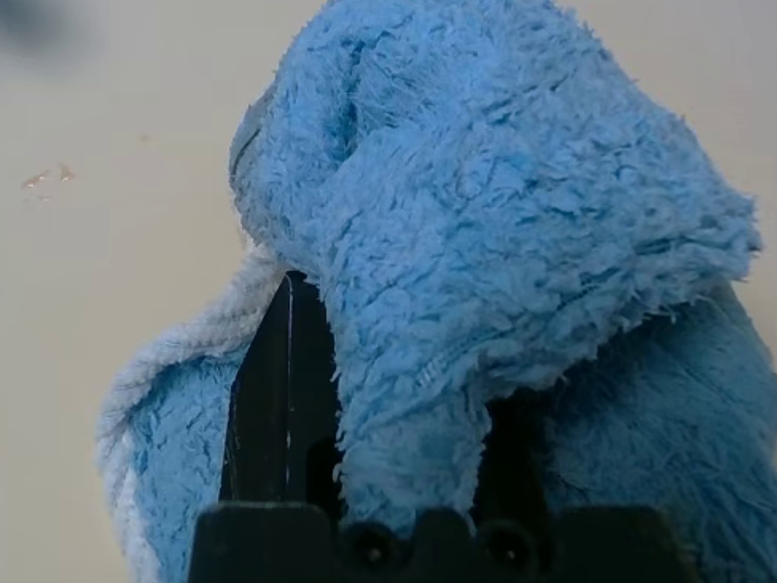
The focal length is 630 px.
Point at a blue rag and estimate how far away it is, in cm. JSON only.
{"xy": [507, 225], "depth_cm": 7.8}
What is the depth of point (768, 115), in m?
0.152
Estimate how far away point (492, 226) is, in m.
0.078
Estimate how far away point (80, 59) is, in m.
0.207
